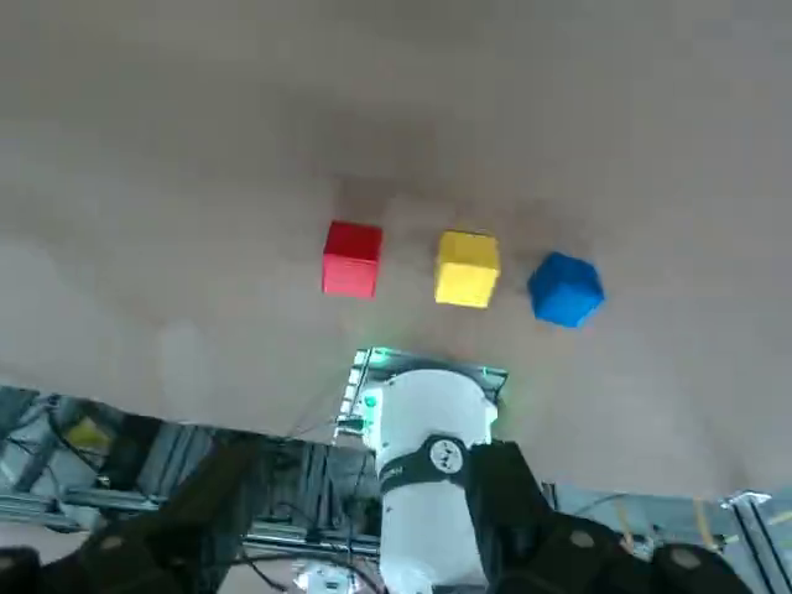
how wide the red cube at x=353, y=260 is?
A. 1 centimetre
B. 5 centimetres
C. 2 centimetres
B. 5 centimetres
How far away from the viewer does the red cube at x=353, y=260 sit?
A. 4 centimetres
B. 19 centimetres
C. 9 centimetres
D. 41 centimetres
D. 41 centimetres
